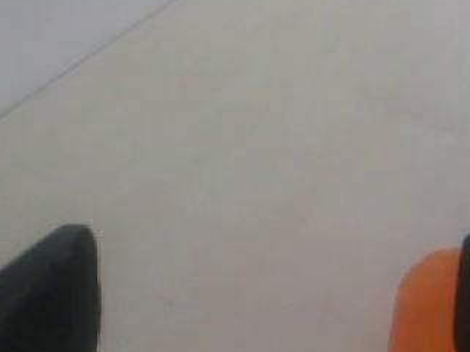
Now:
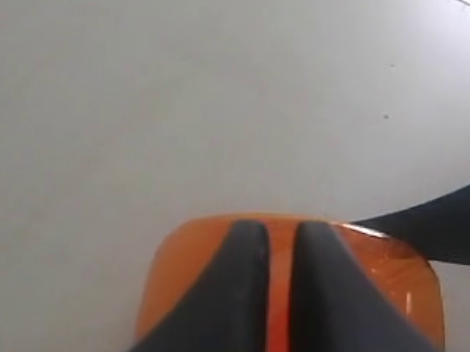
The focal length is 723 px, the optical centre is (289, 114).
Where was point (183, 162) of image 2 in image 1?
[389, 205]
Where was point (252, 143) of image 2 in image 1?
[457, 184]
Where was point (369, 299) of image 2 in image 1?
on the gripper
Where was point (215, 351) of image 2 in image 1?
on the gripper
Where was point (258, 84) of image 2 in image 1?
[458, 126]
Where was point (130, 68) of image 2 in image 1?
[332, 118]
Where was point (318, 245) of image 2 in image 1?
on the gripper
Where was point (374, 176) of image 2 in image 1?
out of view
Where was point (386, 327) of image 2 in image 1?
on the gripper
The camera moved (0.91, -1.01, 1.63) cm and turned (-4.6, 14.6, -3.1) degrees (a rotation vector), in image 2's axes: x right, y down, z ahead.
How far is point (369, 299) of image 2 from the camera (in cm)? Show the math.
Match in image 1: it moves with the camera, so can't triangulate
Estimated depth ~ 9.3 cm
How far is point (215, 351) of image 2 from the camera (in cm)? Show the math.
Match in image 1: it moves with the camera, so can't triangulate
Estimated depth ~ 7.8 cm
